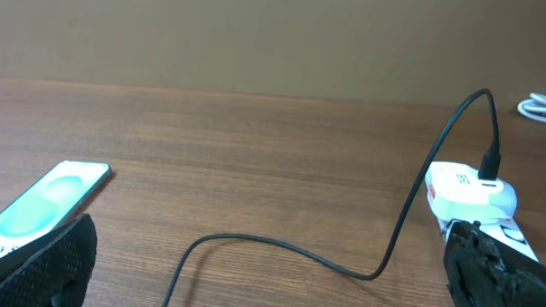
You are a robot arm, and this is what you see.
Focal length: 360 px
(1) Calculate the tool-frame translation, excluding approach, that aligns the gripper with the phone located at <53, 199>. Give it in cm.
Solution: 22.9 centimeters left, then 17.4 centimeters down
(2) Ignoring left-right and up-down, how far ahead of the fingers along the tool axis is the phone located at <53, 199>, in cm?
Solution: 22.7 centimeters
